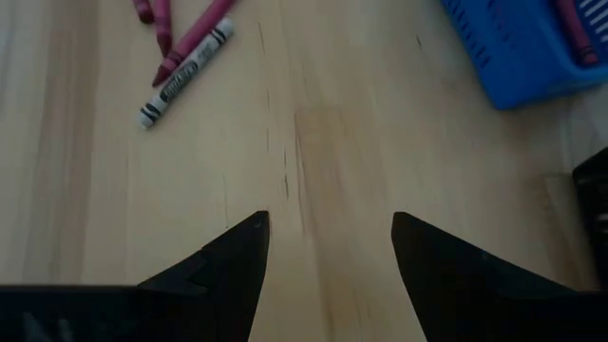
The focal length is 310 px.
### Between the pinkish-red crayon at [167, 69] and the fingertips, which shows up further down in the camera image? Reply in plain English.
The fingertips are further down in the camera image.

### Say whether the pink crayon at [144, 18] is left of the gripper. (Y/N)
Y

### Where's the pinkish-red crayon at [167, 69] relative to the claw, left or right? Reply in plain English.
To grasp the pinkish-red crayon at [167, 69], the jaws have to slide left.

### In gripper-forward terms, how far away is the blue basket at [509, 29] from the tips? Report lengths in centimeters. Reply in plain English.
The forward distance from the fingertips along the gripper's pointing direction to the blue basket at [509, 29] is 7.5 centimetres.

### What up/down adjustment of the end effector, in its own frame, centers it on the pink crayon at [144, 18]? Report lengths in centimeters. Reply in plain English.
In the end effector's frame, the vertical correction needed to align with the pink crayon at [144, 18] is 8.1 centimetres up.

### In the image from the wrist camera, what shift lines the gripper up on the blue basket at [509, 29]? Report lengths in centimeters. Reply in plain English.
For a straight-on approach to the blue basket at [509, 29], shift the end effector 9.3 centimetres to the right and 7.1 centimetres up.

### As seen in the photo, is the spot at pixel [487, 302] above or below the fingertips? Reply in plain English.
The spot at pixel [487, 302] appears below the fingertips in the photo.

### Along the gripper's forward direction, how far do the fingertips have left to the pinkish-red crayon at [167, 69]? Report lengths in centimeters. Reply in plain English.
For the fingertips to be even with the pinkish-red crayon at [167, 69], the arm must advance 8.6 centimetres.

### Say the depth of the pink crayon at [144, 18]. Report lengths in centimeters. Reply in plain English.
The pink crayon at [144, 18] is at a depth of 18.5 centimetres.

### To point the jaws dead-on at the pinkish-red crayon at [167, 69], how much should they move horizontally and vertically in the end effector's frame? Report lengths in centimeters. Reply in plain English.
To center the pinkish-red crayon at [167, 69] on the tool axis, the gripper moves 8.9 centimetres to the left and 5.1 centimetres up.

